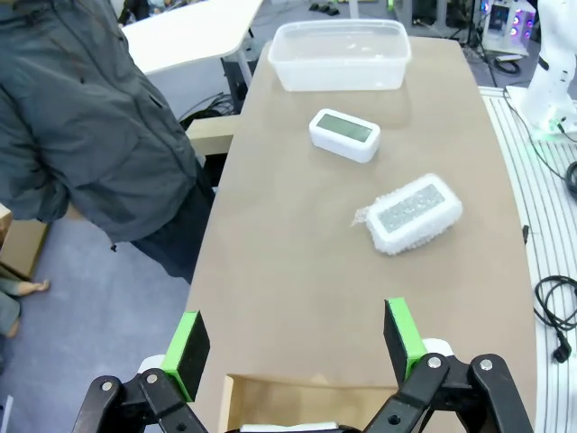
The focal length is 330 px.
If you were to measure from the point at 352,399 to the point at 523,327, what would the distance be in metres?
0.302

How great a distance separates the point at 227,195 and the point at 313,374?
1.242 ft

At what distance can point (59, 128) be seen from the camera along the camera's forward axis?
462 mm

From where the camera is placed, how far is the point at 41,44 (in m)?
0.373

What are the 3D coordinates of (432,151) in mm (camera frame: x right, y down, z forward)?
(288, -144, 617)

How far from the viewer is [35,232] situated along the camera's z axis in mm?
1827

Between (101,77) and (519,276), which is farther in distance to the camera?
(101,77)

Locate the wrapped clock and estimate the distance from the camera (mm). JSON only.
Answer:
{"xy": [416, 213], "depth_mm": 489}

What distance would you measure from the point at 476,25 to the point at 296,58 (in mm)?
2142

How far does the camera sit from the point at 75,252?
1.853m

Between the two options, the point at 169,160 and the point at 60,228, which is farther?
the point at 60,228

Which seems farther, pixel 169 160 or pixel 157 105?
pixel 169 160

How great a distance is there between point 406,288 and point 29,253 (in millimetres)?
2383

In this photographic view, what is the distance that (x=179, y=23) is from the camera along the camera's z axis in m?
1.186

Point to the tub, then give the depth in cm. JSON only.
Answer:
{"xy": [340, 73], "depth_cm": 68.9}

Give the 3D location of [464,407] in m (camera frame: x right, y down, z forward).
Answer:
(0.057, 0.061, 0.084)

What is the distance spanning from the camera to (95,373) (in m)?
1.423

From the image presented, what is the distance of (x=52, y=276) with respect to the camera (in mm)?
1787

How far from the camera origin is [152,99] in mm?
649
